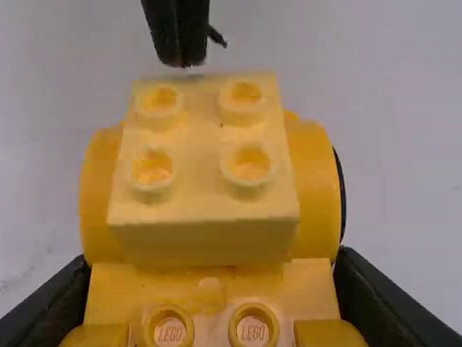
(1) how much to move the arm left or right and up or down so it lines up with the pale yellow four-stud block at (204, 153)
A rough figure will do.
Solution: Shift 0 cm left and 4 cm up.
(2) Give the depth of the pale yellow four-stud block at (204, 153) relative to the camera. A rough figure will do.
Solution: The pale yellow four-stud block at (204, 153) sits about 7 cm away.
